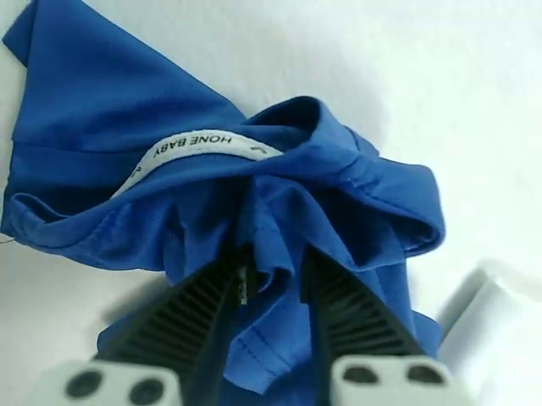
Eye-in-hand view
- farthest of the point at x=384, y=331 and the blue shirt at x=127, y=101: the blue shirt at x=127, y=101
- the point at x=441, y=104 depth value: 6.7 inches
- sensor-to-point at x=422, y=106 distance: 6.7 inches
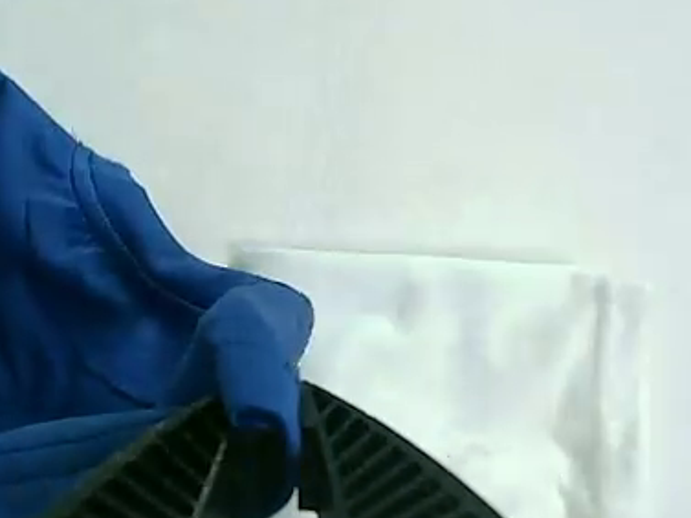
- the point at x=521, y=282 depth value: 13.1 inches
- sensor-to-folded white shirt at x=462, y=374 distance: 12.5 inches
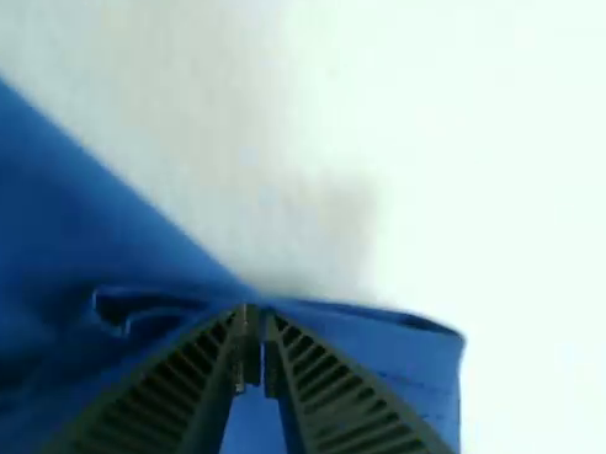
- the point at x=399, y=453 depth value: 3.4 inches
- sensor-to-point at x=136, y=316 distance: 5.5 inches
